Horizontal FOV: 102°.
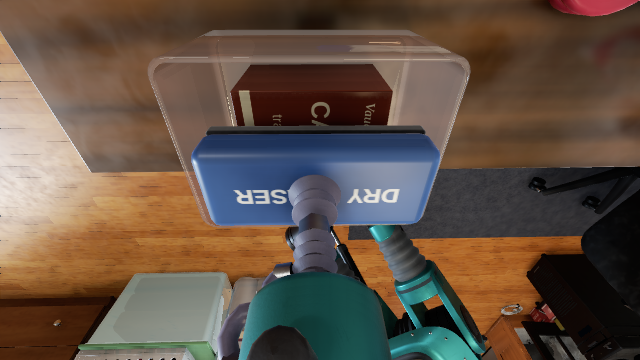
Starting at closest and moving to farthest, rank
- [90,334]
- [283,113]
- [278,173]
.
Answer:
[278,173] → [283,113] → [90,334]

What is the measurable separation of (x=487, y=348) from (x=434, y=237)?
1.765 metres

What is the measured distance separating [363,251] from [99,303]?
1701 mm

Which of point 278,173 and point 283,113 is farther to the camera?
point 283,113

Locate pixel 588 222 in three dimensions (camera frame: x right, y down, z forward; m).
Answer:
(1.404, 0.222, 1.368)

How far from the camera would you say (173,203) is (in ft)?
4.035

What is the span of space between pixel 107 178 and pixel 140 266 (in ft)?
2.113

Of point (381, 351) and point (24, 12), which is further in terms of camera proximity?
point (24, 12)

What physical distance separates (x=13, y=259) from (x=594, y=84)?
2344mm

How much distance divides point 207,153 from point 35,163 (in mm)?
1488

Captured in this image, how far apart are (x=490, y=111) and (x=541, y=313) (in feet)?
7.900

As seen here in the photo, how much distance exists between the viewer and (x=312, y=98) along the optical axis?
149 millimetres

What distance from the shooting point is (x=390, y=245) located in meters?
0.606

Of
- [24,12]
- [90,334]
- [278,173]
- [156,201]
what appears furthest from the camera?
[90,334]

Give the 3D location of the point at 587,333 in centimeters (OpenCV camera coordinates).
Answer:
(129.3, 74.2, 126.4)

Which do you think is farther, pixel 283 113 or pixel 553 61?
pixel 553 61

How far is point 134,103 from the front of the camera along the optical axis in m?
0.213

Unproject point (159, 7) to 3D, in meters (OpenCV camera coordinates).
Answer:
(-0.107, -0.115, 0.174)

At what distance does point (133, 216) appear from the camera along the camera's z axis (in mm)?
1275

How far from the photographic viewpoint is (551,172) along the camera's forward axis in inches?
45.86

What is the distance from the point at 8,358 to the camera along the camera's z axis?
1.391m

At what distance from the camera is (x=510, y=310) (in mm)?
1933

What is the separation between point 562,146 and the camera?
0.809 feet
